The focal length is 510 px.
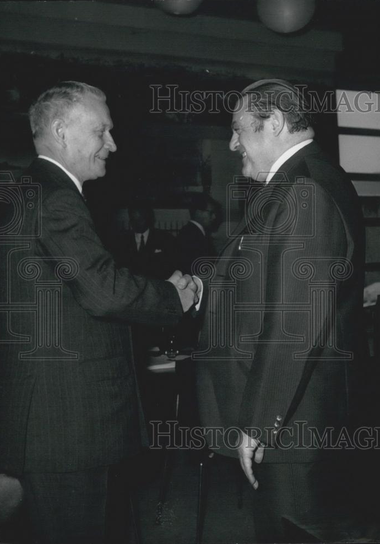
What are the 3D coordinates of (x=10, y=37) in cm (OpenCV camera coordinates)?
(-85, -112, 242)

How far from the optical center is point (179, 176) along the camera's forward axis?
2704 mm

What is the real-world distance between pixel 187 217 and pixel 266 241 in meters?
1.13

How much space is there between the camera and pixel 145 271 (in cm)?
271

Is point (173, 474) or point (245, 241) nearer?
point (245, 241)

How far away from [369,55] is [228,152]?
0.88 meters

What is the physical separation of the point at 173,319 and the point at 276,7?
1.64 metres

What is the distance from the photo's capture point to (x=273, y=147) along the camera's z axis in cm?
175

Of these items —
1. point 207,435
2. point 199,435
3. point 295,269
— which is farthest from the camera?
point 199,435

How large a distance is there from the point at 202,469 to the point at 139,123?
5.95ft

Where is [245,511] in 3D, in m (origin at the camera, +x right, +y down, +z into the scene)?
(0.29, 1.24, 2.64)

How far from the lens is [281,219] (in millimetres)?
1556

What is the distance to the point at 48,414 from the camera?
1664 millimetres

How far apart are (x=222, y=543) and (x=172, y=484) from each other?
1.50 feet

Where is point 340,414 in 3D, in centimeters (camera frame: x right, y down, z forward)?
(48, 46, 163)

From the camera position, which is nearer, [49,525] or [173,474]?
[49,525]

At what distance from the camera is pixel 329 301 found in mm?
1574

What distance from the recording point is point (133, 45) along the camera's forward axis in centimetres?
257

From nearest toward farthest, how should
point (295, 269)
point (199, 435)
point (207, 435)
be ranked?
point (295, 269), point (207, 435), point (199, 435)

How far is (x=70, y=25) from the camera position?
2.45m

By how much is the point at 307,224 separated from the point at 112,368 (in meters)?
0.80

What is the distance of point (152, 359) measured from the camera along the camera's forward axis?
9.17 feet
